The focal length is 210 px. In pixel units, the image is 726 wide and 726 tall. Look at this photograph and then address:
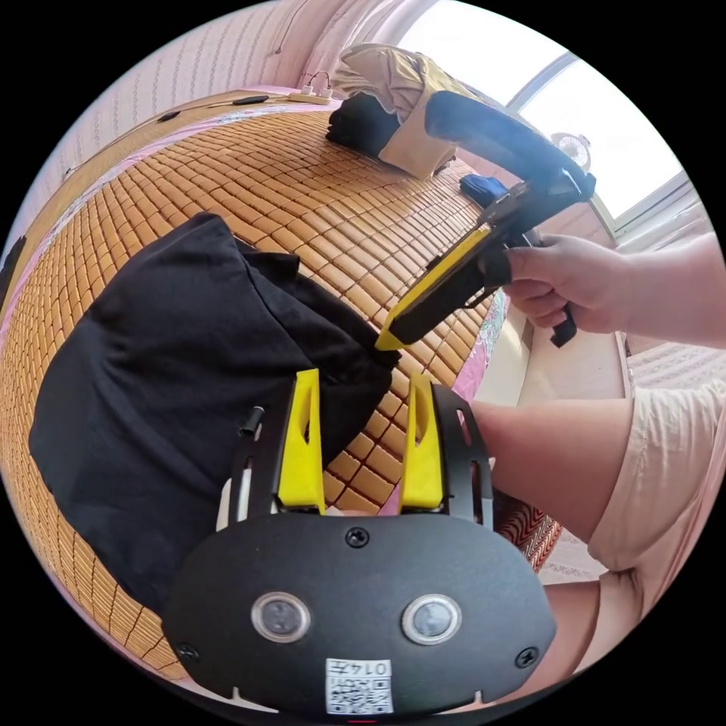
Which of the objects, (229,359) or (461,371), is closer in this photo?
(229,359)

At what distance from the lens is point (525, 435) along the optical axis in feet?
0.74

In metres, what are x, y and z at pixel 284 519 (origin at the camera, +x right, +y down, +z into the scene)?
(-0.022, 0.041, 0.048)

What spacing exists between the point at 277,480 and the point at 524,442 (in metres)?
0.29

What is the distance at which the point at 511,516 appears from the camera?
0.27 metres

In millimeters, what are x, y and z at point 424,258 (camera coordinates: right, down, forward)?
(89, -169, 288)

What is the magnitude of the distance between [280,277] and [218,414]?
139 millimetres

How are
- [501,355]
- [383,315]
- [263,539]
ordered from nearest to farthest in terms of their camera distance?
1. [263,539]
2. [383,315]
3. [501,355]

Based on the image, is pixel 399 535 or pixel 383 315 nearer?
pixel 399 535

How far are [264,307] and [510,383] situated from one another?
4.413ft

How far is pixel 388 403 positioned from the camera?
0.694ft

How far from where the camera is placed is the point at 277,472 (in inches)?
2.65

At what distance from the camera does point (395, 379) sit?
0.721 feet

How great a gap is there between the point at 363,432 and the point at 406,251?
253 mm

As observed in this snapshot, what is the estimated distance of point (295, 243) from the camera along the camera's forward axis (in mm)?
222

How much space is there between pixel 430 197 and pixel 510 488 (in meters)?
0.58

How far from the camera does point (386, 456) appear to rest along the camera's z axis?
19.7 centimetres

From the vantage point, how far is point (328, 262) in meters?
0.23

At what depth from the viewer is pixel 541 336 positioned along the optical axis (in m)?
1.31

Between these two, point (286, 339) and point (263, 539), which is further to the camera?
point (286, 339)

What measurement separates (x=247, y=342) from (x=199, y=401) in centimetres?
6.5

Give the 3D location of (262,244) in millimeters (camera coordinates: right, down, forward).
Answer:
(-122, -148, 208)

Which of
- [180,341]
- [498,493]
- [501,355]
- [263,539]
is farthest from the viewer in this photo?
[501,355]
